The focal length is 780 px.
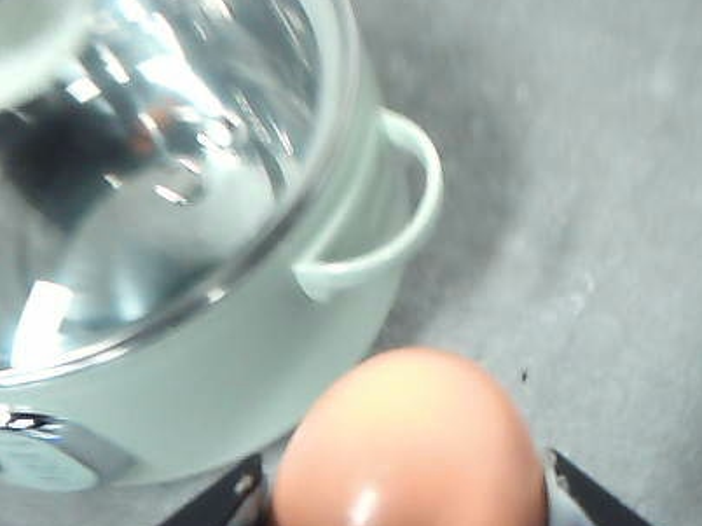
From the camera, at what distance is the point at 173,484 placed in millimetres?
371

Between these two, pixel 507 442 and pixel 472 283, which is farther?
pixel 472 283

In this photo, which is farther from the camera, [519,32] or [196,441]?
[519,32]

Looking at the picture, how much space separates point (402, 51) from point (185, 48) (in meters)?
0.149

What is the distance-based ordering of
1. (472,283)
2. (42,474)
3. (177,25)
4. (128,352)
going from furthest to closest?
(472,283)
(177,25)
(42,474)
(128,352)

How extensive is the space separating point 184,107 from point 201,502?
31.3cm

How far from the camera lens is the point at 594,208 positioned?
399 millimetres

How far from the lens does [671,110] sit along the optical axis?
16.48 inches

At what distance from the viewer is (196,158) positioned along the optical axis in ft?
1.348

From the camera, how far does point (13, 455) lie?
0.290 m

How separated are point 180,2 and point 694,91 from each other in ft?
0.872

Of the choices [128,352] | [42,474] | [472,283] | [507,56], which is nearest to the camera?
[128,352]

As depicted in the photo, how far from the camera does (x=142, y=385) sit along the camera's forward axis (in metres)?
0.268

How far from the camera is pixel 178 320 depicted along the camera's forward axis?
25.4 centimetres

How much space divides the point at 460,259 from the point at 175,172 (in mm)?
152

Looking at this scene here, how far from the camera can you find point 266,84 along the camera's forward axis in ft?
1.240

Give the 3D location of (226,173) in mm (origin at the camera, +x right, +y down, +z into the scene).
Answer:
(-62, -44, 404)

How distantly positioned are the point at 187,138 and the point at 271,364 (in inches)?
6.19

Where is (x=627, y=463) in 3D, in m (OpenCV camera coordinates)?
(0.121, 0.088, 0.333)

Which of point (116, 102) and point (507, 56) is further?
point (507, 56)

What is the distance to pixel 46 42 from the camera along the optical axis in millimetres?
276

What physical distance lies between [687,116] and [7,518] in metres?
0.396

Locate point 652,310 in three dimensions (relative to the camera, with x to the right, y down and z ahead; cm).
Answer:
(14.3, 2.2, 36.6)
